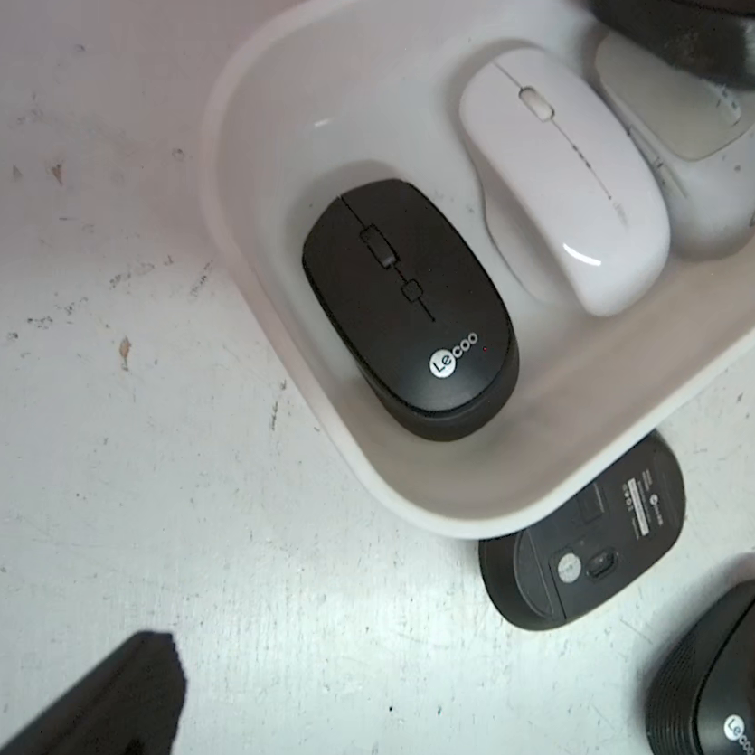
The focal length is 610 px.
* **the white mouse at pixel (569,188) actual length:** 106 mm
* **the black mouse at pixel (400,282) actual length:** 96 mm
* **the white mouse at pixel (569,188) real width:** 65 mm
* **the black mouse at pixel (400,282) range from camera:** 218 mm
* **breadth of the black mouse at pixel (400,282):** 56 mm
